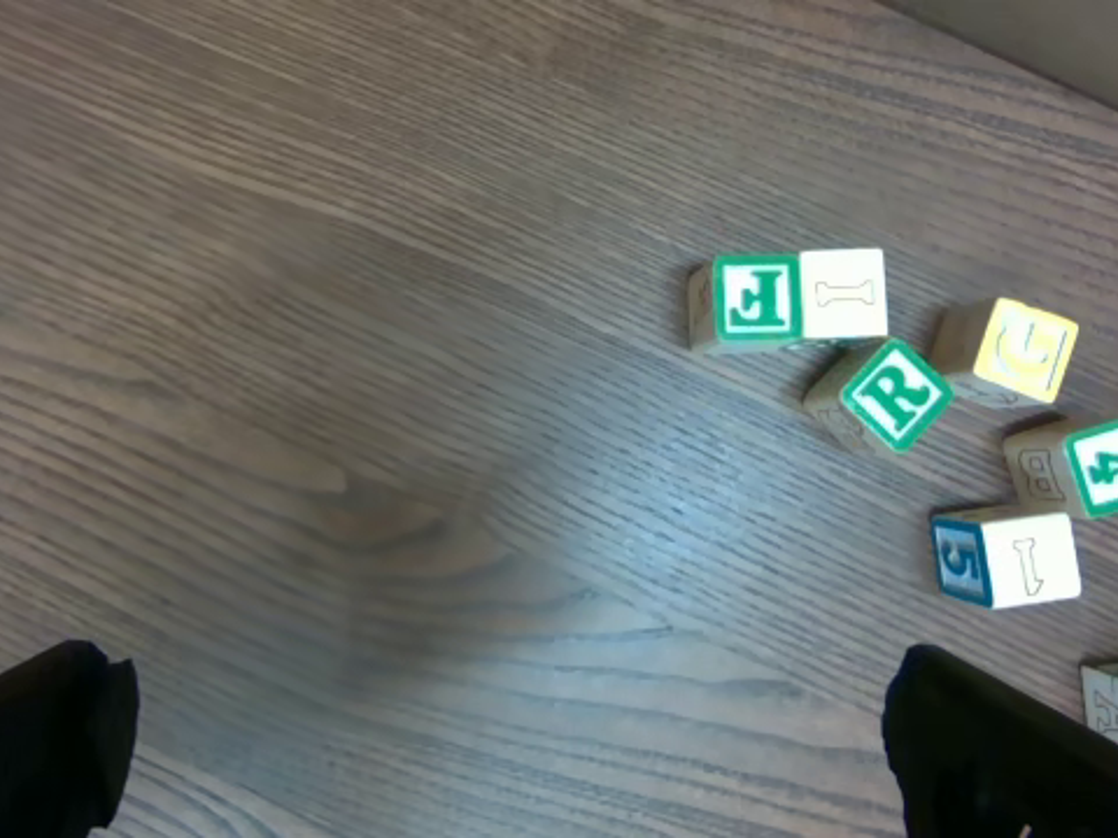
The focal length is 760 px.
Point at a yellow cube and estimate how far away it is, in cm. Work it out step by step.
Position in the image: (1023, 350)
Edge pixels: (982, 404), (1017, 300)
Size in the image = √((1017 − 982)² + (404 − 300)²) = 110 px
Physical size ≈ 3.8 cm
Distance from the camera = focal length × physical size ÷ size in the image = 760 × 3.8 ÷ 110 = 26.3 cm
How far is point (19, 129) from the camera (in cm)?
28.8
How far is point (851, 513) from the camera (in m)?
0.285
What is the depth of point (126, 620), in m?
0.279
